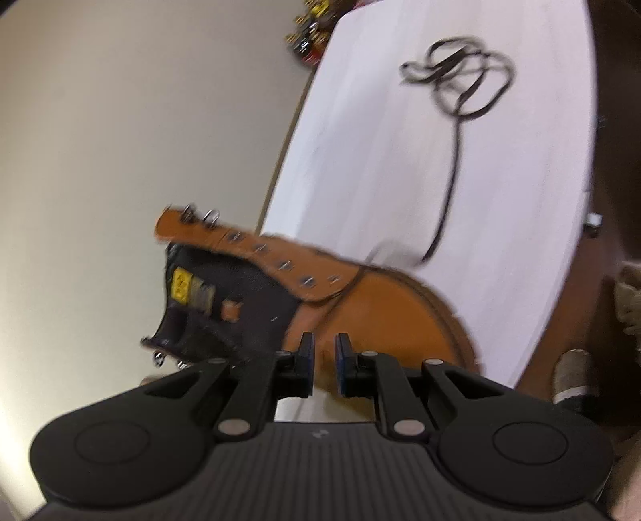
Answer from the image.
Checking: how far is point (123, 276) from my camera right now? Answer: Around 122.4 cm.
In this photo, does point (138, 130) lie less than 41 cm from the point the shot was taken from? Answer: Nope.
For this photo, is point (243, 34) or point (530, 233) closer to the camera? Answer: Point (530, 233).
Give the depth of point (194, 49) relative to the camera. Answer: I'd say 101.2 cm.
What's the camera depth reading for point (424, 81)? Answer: Roughly 23.1 cm from the viewpoint.
